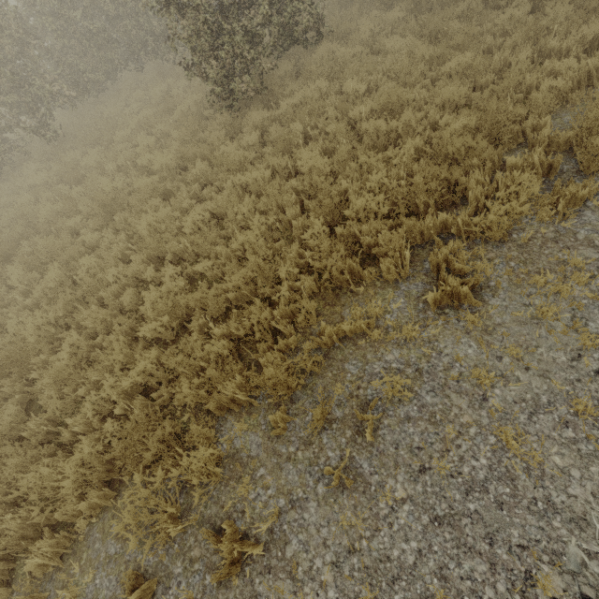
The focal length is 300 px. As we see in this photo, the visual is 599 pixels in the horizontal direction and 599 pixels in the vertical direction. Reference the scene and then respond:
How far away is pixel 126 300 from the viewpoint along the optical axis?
5633mm

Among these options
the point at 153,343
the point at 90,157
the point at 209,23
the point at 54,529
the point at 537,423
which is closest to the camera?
the point at 537,423

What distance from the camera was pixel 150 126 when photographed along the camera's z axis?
10.6m

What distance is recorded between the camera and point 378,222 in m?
4.75

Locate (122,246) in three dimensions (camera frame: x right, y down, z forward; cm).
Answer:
(-400, -119, 676)

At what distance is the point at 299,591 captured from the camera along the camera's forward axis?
275cm

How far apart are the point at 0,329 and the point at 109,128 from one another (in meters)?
8.64

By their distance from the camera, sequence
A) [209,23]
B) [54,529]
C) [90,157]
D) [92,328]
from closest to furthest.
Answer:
[54,529]
[92,328]
[209,23]
[90,157]

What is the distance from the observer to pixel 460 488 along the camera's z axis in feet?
9.25

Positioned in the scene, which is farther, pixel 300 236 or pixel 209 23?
pixel 209 23

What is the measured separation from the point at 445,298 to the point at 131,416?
4409mm

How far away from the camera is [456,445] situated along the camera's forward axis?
3.01m

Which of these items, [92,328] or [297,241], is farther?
[92,328]

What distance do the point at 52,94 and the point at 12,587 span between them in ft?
49.5

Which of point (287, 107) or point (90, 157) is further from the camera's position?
point (90, 157)

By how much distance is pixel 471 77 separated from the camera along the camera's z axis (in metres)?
6.38

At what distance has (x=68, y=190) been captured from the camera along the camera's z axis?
9.44m

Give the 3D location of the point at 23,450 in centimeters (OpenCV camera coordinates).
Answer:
(-405, 222, 440)

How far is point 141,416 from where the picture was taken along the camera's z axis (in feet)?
12.4

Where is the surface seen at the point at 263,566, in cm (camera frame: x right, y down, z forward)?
(-35, 262, 293)

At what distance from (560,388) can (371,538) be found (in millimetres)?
2376

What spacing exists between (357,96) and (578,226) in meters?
5.61

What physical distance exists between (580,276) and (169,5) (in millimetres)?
9835
